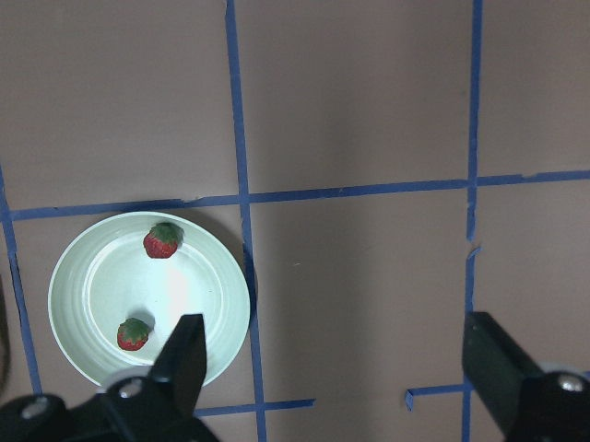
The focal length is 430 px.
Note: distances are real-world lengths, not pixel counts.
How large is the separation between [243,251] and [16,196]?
0.232 metres

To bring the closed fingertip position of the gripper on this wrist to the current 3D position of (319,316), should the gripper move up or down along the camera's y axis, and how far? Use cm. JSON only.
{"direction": "down", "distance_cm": 6.7}

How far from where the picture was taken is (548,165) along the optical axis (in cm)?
45.8

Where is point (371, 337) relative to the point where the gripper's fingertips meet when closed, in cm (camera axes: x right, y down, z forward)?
(6.6, 9.3, 32.0)

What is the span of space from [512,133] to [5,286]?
549mm

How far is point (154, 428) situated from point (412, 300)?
1.385ft

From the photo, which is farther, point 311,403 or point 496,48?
point 311,403

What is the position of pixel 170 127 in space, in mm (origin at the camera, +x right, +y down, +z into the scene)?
(-131, -91, 425)

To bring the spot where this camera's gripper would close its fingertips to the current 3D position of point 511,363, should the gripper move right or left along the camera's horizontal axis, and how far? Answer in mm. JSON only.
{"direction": "right", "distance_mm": 43}

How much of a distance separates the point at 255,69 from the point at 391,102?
139 millimetres

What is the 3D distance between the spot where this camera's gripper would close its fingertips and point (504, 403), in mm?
62

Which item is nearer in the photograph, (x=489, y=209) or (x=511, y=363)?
(x=511, y=363)

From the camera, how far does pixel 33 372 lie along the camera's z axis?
463 millimetres

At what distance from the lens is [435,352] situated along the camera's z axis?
0.487 meters

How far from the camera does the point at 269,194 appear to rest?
0.444 m

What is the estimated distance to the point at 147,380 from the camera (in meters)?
0.105

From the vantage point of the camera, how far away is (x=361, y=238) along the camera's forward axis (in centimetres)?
45.8

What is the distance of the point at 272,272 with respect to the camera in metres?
0.459

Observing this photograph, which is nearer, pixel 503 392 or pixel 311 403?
pixel 503 392

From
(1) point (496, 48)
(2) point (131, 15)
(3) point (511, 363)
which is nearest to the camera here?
(3) point (511, 363)

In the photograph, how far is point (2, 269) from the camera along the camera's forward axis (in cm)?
44.0

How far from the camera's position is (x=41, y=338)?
456 millimetres

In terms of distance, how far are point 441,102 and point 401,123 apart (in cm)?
4.5

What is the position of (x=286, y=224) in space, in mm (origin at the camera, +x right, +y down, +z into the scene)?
(-17, 5, 450)

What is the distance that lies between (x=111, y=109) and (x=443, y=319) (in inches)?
16.24

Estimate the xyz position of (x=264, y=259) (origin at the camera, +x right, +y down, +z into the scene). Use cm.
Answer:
(-4.0, 4.2, 45.6)

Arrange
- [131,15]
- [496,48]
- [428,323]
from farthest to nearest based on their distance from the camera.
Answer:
1. [428,323]
2. [496,48]
3. [131,15]
